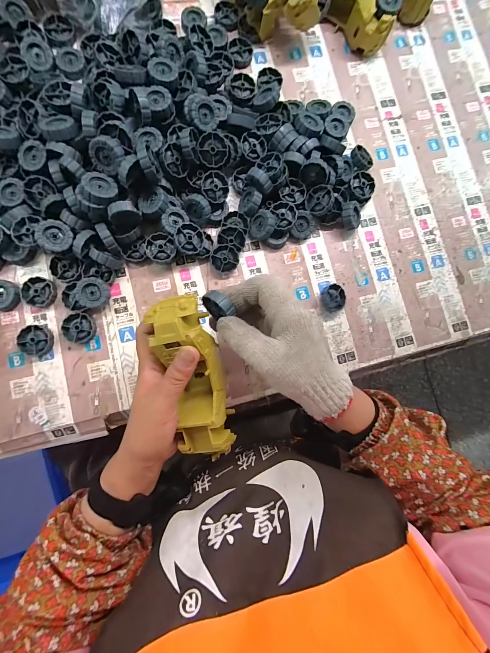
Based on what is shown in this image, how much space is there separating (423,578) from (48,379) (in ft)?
1.390

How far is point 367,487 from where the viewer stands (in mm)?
266

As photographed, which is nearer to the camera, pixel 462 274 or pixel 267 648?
pixel 267 648

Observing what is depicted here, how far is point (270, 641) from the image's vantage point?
17.9cm

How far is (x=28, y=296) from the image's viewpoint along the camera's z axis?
0.352 m

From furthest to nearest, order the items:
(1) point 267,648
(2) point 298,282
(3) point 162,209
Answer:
(2) point 298,282 > (3) point 162,209 > (1) point 267,648

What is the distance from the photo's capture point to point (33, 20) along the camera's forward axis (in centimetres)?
38.0

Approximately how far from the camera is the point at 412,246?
427 mm

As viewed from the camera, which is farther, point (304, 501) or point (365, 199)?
point (365, 199)

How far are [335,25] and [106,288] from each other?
55.8 centimetres

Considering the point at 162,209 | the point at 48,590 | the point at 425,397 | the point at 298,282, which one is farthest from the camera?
the point at 425,397

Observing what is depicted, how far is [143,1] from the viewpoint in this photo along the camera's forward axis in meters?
0.383

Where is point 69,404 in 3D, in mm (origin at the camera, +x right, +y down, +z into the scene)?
(-227, 101, 353)

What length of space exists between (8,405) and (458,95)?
32.86 inches

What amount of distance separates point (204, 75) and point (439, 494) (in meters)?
0.578

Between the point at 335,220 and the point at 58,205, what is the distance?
0.368m

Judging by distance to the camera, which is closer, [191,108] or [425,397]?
[191,108]

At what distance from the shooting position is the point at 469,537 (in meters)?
0.249

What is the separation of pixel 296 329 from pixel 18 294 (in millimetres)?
356

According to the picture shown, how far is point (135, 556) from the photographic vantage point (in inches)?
11.15

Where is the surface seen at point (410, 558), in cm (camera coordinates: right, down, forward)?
(11.9, 16.7, 19.8)

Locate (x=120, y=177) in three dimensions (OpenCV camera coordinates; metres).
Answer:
(-0.147, -0.176, 0.325)

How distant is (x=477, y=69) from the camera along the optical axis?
475mm
